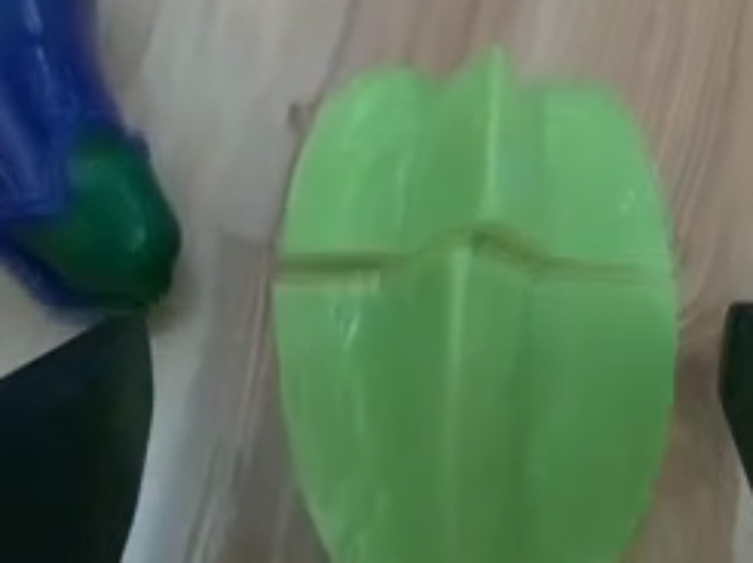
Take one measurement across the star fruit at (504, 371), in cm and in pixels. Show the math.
True span ≈ 4.7 cm
Endpoints: (280, 371), (674, 371)
Span in the image = 674 - 280 = 394 px
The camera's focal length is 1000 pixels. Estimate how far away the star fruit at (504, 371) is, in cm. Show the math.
Distance from the camera = focal length * true span / span in the image = 1000 * 4.7 / 394 = 11.9 cm
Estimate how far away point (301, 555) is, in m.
0.139
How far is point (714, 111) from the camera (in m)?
0.169
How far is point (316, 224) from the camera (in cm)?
12.5
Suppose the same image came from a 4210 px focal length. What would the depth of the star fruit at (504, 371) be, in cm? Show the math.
Distance from the camera = focal length * true span / span in the image = 4210 * 4.7 / 394 = 50.2 cm
